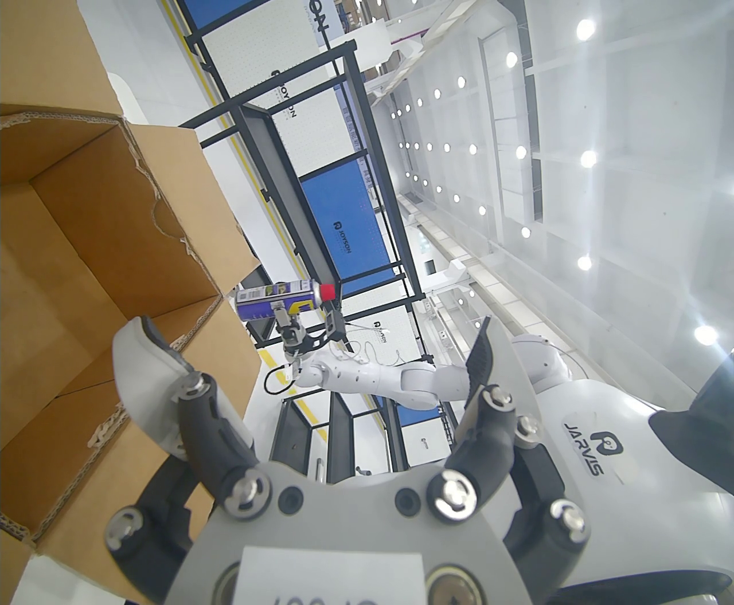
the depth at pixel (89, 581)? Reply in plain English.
Pixel (89, 581) is at a depth of 0.13 m.
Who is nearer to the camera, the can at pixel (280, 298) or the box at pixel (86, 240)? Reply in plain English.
Between the can at pixel (280, 298) and the box at pixel (86, 240), the one more in the foreground is the box.
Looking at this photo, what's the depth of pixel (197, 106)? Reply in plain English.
Looking through the camera, pixel (197, 106) is about 2.04 m away.
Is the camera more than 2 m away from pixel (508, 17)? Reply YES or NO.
YES
